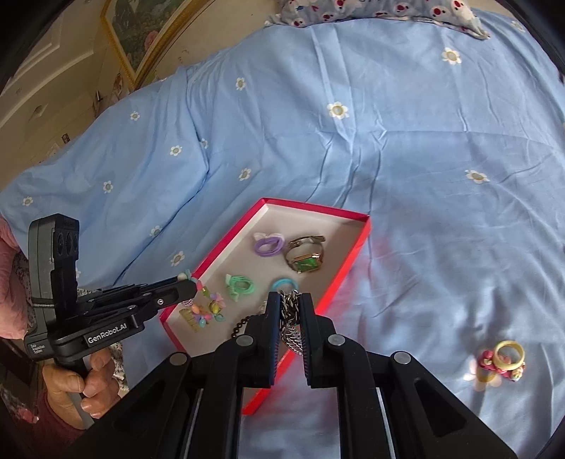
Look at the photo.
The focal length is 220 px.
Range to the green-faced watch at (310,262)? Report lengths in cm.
27.4 centimetres
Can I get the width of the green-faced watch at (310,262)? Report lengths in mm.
53 millimetres
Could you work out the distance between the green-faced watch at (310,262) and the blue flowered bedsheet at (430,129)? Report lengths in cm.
37.1 centimetres
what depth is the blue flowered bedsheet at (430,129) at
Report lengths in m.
0.328 metres
